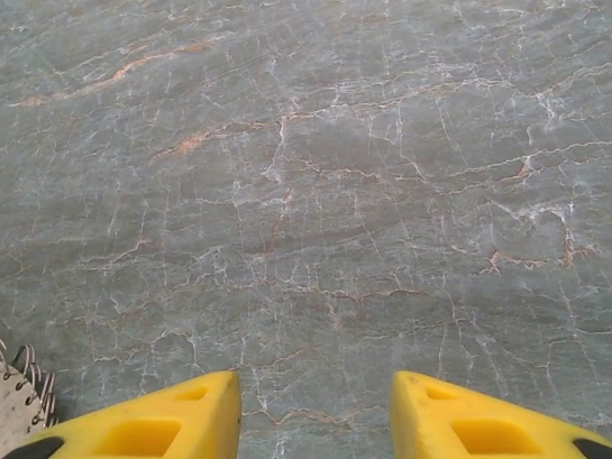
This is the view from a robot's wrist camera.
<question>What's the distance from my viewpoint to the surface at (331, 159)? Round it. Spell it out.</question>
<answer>Twenty-five centimetres</answer>
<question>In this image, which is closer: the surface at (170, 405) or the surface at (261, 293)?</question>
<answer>The surface at (170, 405)</answer>
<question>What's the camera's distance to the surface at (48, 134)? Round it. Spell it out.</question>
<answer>Thirty-two centimetres</answer>
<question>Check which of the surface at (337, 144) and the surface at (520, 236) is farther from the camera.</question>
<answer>The surface at (337, 144)</answer>
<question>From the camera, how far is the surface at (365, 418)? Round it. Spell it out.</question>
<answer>Eighteen centimetres</answer>
